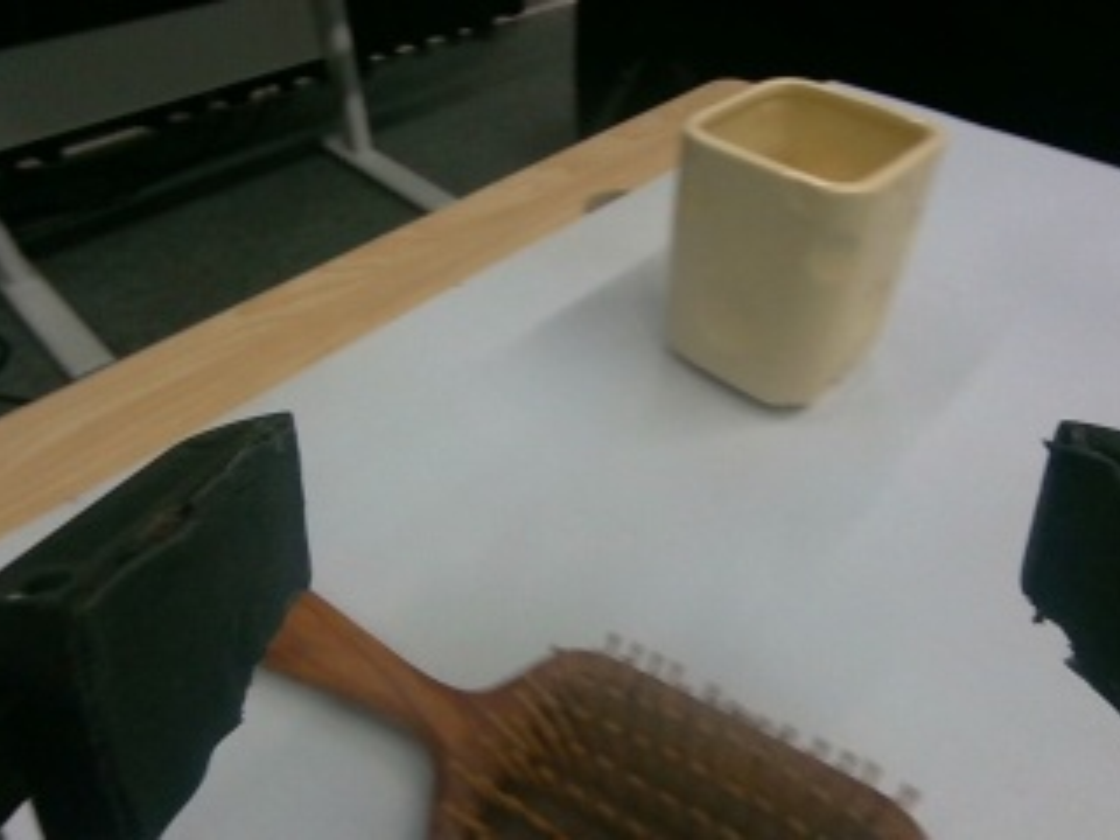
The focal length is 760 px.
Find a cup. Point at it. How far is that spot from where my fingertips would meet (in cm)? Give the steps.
Where the fingertips would meet: pixel (660, 471), depth: about 11.4 cm
Cup: pixel (845, 148), depth: about 32.0 cm
Forward = object depth - fingertip depth = 32.0 - 11.4 = 20.6 cm
Right of the fingertips: about 9.6 cm
Down from the fingertips: about -12.2 cm
Distance = sqrt(forward^2 + right^2 + down^2) = sqrt(20.6^2 + 9.6^2 + (-12.2)^2) = 25.8 cm
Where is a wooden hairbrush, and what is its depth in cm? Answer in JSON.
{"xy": [582, 750], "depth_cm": 20.7}
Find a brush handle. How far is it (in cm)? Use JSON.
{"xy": [330, 656], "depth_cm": 23.6}
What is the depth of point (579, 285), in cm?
40.6
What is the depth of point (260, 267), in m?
1.500
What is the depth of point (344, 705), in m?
0.240
